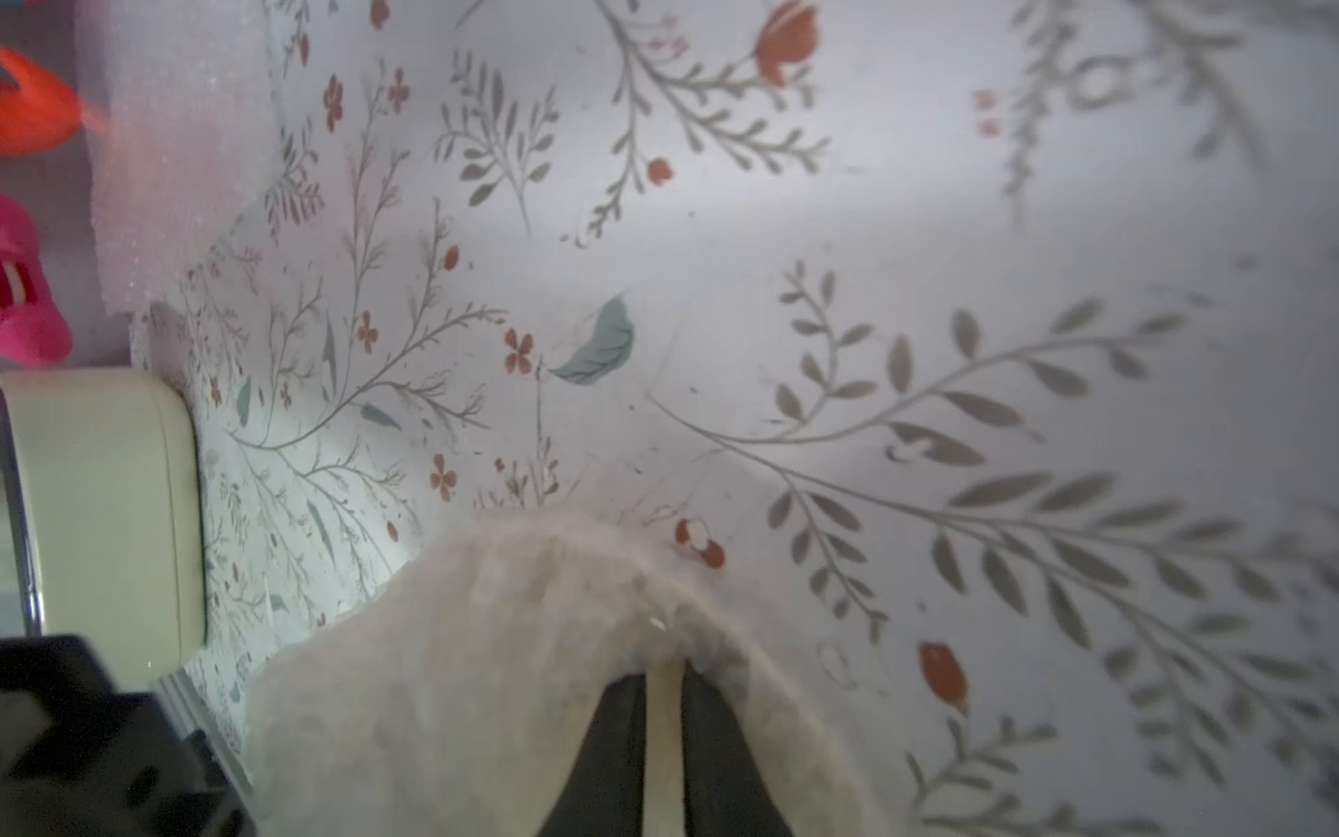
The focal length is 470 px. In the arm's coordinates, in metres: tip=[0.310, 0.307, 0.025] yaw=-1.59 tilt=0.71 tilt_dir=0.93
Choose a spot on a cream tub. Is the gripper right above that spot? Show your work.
Cream tub: pixel (109, 506)
Going straight down, the gripper lands at: (683, 662)
Gap right in the image ≈ -0.381 m
Gap up in the image ≈ -0.019 m, ignoring height (the point only appears above the landing spot because of the viewpoint)
Image right, in the arm's axes = (cos(yaw), sin(yaw)) = (cos(-1.59), sin(-1.59)) = (-0.019, -1.000)
Image up, in the arm's axes = (-sin(yaw), cos(yaw)) = (1.000, -0.019)
Move = gap right * image right + gap up * image up = -0.381 * (-0.019, -1.000) + (-0.019) * (1.000, -0.019) = (-0.012, 0.381) m
Goal = tip + move = (0.310, 0.307) + (-0.012, 0.381) = (0.298, 0.688) m
Length of the move = sqrt((-0.012)^2 + 0.381^2) = 0.381 m
Lined up (within 0.02 m)? 0.381 >= 0.02, so no
